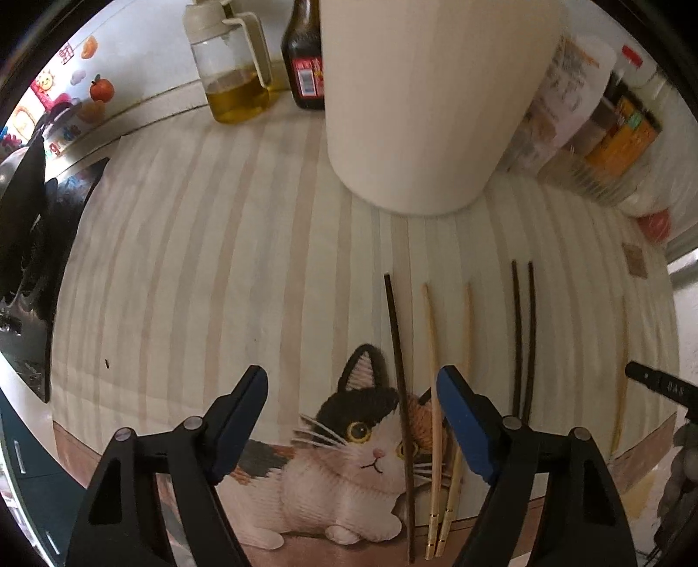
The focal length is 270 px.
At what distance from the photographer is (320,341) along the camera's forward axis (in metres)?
0.186

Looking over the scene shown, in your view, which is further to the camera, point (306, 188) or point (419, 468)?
point (306, 188)

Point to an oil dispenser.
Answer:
(231, 74)

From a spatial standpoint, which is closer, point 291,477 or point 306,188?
point 291,477

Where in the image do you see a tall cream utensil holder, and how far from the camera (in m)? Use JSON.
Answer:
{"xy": [428, 100], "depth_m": 0.105}

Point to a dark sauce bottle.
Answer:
[306, 66]

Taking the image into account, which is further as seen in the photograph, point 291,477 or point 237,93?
point 237,93

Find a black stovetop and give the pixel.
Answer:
(64, 225)

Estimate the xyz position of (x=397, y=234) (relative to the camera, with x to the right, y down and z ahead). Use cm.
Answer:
(3.7, -4.6, 20.8)

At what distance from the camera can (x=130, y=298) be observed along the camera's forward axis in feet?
0.624

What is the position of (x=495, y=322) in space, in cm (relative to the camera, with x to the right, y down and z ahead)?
(11.7, 2.6, 19.1)

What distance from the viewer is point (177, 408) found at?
0.168m

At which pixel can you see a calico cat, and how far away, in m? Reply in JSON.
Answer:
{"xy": [349, 454], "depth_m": 0.163}

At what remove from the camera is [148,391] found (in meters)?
0.171

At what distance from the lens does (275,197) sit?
21.5 cm

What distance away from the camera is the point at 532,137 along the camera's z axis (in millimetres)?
185

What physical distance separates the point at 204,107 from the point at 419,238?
1.120ft

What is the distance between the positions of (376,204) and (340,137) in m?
0.063

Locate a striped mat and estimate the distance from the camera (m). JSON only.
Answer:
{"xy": [196, 262], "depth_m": 0.200}

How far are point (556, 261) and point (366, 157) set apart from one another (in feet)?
0.699

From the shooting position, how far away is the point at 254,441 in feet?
0.537

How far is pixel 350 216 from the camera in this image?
21.1 centimetres

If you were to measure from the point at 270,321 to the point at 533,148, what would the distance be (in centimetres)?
30.0
